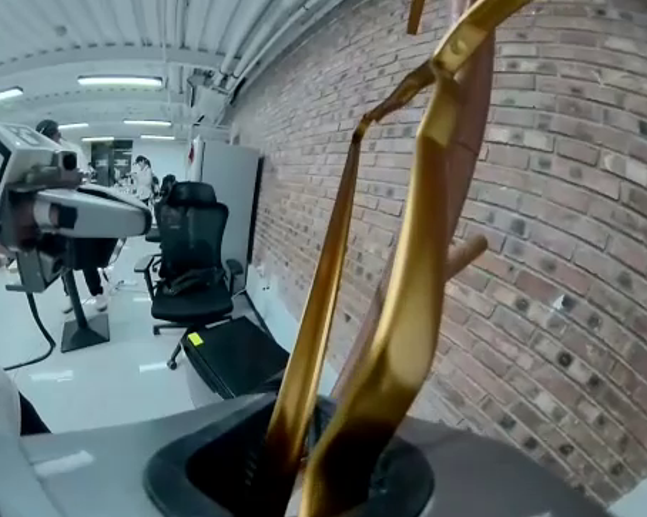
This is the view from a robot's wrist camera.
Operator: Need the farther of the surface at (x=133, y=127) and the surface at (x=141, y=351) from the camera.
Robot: surface at (x=133, y=127)
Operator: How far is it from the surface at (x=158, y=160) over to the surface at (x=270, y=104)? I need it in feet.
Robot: 12.3
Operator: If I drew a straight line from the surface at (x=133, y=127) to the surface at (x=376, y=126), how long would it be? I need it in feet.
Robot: 18.2
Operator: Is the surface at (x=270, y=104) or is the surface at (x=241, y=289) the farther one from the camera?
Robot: surface at (x=241, y=289)
